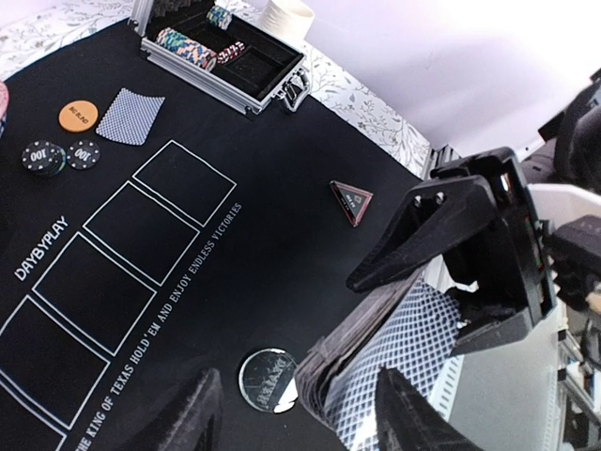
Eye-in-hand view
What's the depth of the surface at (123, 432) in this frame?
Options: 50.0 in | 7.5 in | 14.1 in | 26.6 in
7.5 in

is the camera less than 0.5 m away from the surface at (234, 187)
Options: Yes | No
Yes

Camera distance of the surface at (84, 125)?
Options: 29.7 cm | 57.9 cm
29.7 cm

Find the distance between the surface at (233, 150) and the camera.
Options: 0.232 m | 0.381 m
0.381 m

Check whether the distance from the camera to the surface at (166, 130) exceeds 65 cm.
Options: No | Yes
No

